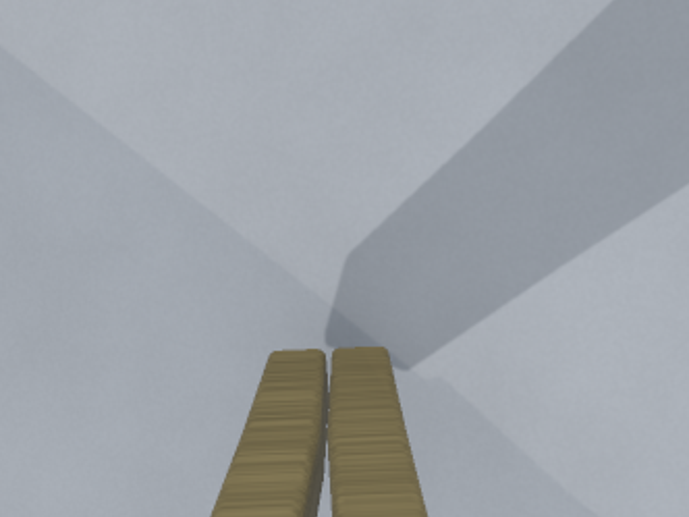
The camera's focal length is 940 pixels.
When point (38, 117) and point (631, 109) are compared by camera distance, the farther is point (38, 117).
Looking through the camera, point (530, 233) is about 5.4 in away.
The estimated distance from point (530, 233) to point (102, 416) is 3.0 in.
